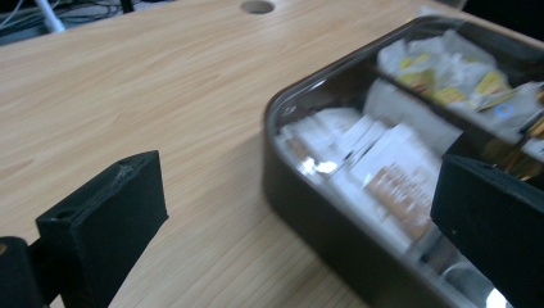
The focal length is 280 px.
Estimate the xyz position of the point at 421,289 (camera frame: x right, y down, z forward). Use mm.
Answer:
(61, 55, 112)

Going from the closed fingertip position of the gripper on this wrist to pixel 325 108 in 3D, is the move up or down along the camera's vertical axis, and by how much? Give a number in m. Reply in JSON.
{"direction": "up", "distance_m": 0.045}

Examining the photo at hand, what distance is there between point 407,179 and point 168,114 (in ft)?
0.664

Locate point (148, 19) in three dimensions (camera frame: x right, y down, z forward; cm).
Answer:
(-16.4, -17.8, 36.5)

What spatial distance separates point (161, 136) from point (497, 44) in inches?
12.31

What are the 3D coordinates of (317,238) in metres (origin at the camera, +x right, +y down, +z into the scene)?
(0.027, 0.049, 0.163)

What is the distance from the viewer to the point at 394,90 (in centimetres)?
20.5

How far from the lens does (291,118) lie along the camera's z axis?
205mm

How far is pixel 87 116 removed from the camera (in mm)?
248

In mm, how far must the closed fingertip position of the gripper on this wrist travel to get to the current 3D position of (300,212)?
57

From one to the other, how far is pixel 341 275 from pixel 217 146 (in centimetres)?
13.4

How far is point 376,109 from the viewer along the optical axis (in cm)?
21.7

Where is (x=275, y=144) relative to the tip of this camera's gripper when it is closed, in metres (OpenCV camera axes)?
(-0.008, -0.013, 0.039)

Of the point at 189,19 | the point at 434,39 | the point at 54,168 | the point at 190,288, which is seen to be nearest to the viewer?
the point at 190,288

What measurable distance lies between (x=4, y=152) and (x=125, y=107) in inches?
3.72

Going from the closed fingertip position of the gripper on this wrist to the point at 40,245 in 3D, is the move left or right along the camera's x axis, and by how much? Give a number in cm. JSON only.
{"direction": "left", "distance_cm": 5.5}

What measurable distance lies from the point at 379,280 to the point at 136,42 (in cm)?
34.6

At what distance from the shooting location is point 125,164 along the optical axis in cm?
7.6

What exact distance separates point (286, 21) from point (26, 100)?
1.003 feet

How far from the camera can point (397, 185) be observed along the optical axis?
172 millimetres

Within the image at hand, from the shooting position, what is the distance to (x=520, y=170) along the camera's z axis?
0.564 feet

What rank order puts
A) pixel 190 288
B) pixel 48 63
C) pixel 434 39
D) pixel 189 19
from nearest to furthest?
pixel 190 288 < pixel 434 39 < pixel 48 63 < pixel 189 19

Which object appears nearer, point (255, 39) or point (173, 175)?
point (173, 175)

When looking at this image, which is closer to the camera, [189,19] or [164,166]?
[164,166]

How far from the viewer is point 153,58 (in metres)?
0.309

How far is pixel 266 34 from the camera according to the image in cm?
35.3

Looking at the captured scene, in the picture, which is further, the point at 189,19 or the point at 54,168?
the point at 189,19
